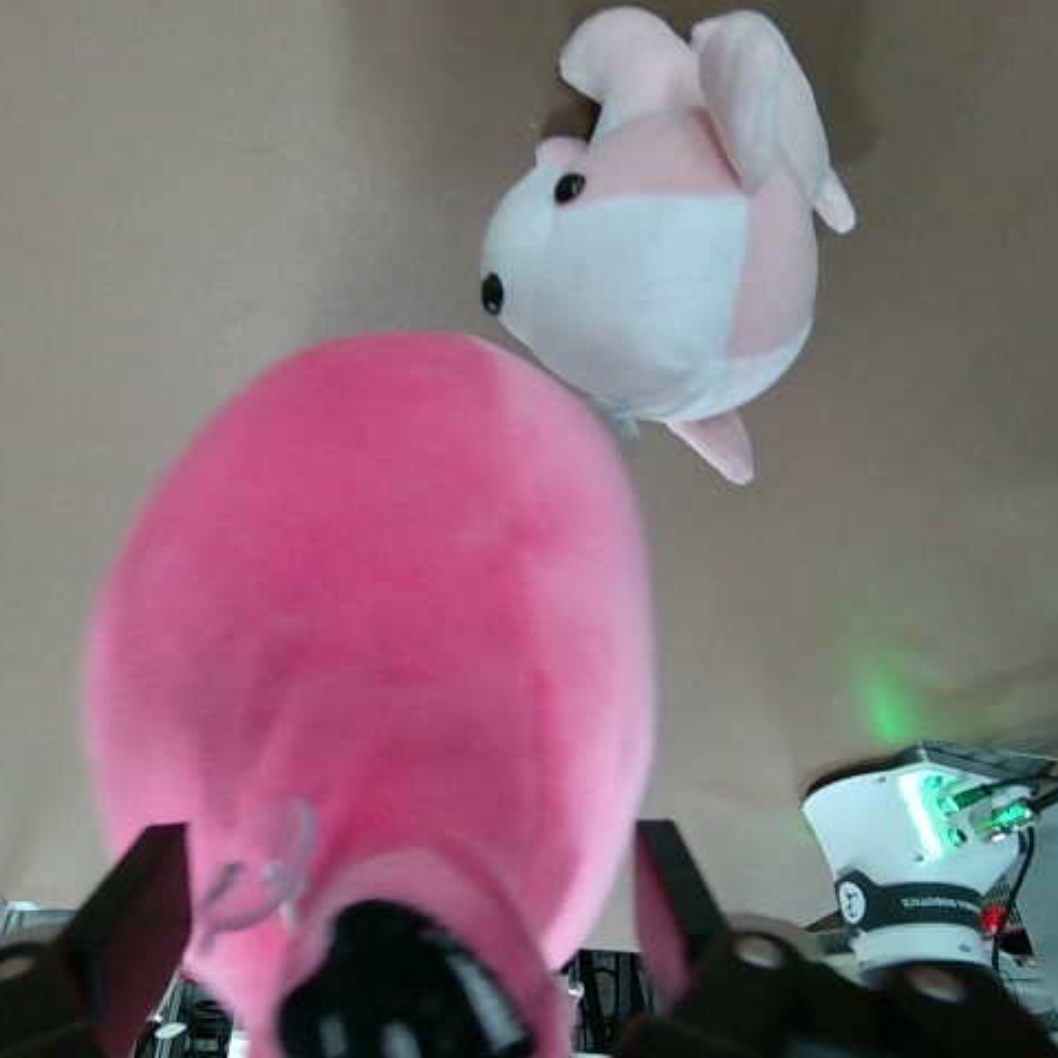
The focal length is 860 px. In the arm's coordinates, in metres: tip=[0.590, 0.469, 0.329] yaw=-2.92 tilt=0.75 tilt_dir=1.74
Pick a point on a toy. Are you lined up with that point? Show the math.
Toy: pixel (386, 662)
Going straight down, the gripper lands at: (469, 108)
Error right in the image ≈ -0.007 m
Error up in the image ≈ 0.010 m (as if seen from straight overhead; perspective puts the point's pixel below the landing spot)
Image right, in the arm's axes = (cos(yaw), sin(yaw)) = (cos(-2.92), sin(-2.92)) = (-0.976, -0.220)
Image up, in the arm's axes = (-sin(yaw), cos(yaw)) = (0.220, -0.976)
Move = error right × image right + error up × image up = -0.007 × (-0.976, -0.220) + 0.010 × (0.220, -0.976) = (0.009, -0.008) m
New position = tip + move = (0.590, 0.469) + (0.009, -0.008) = (0.599, 0.461) m
Length of the move = √(0.009² + (-0.008)²) = 0.012 m
Lined up (within 0.02 m)? 0.012 < 0.02, so yes
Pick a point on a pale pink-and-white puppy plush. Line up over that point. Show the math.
Pale pink-and-white puppy plush: pixel (675, 245)
Going straight down, the gripper lands at: (469, 108)
Error right in the image ≈ 0.065 m
Error up in the image ≈ 0.031 m (as if seen from straight overhead; perspective puts the point's pixel below the landing spot)
Image right, in the arm's axes = (cos(yaw), sin(yaw)) = (cos(-2.92), sin(-2.92)) = (-0.976, -0.220)
Image up, in the arm's axes = (-sin(yaw), cos(yaw)) = (0.220, -0.976)
Move = error right × image right + error up × image up = 0.065 × (-0.976, -0.220) + 0.031 × (0.220, -0.976) = (-0.057, -0.045) m
New position = tip + move = (0.590, 0.469) + (-0.057, -0.045) = (0.533, 0.424) m
Length of the move = √((-0.057)² + (-0.045)²) = 0.073 m
Lined up before moving (within 0.02 m)? 0.073 ≥ 0.02, so no
